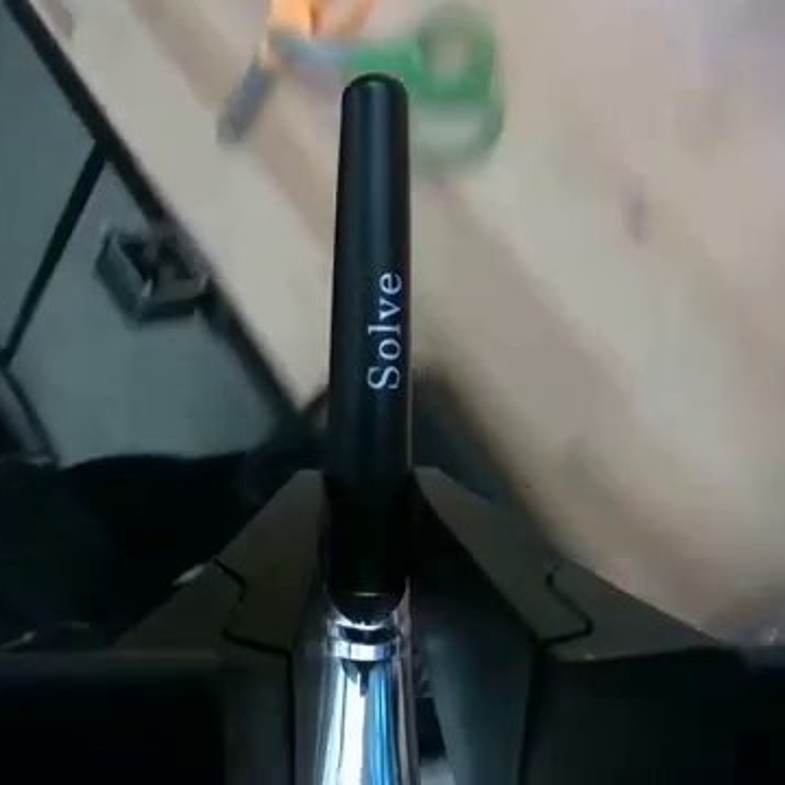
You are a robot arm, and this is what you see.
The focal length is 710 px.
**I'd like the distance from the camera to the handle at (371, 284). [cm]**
10.1cm or so.

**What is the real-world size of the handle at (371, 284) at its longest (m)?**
Probably 0.079m.

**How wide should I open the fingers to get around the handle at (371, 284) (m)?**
I'd put it at 0.011m.

